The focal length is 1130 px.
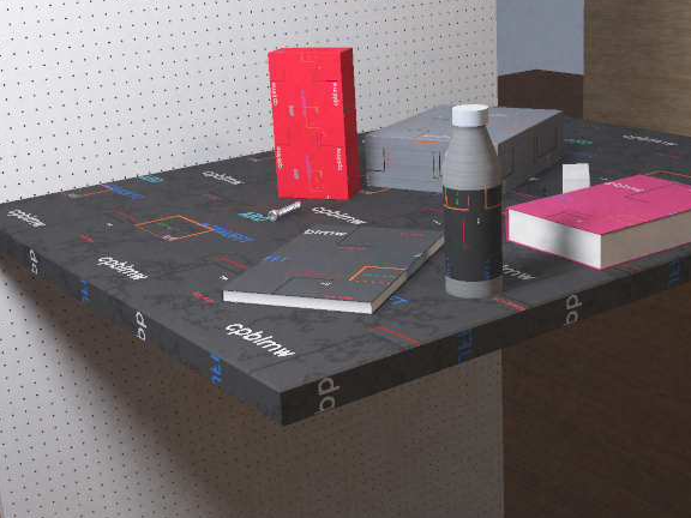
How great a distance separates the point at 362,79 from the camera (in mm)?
1681

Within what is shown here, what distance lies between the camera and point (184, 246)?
1.17 meters

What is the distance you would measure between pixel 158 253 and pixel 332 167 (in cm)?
25.1

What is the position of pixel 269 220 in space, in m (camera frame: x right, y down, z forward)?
(-0.083, -0.043, 1.244)

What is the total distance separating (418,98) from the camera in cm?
174.9

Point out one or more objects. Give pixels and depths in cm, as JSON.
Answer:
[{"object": "box", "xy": [428, 137], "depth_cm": 131.1}, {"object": "book", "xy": [620, 221], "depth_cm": 104.4}]

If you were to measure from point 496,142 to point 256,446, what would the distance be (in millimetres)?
682

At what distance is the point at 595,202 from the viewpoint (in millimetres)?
1112

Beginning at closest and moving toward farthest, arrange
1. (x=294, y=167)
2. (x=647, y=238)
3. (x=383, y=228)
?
(x=647, y=238), (x=383, y=228), (x=294, y=167)

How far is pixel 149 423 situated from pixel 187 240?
0.49 meters

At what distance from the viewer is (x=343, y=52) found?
1.26 meters

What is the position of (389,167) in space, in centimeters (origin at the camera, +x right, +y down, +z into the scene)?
(5.2, -10.8, 133.8)

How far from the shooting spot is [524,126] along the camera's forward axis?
1340 mm

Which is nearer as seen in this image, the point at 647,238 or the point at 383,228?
the point at 647,238

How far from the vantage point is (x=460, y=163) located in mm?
938

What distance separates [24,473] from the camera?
4.932 feet

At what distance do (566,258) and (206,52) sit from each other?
671 millimetres

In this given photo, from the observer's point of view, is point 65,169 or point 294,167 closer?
point 294,167
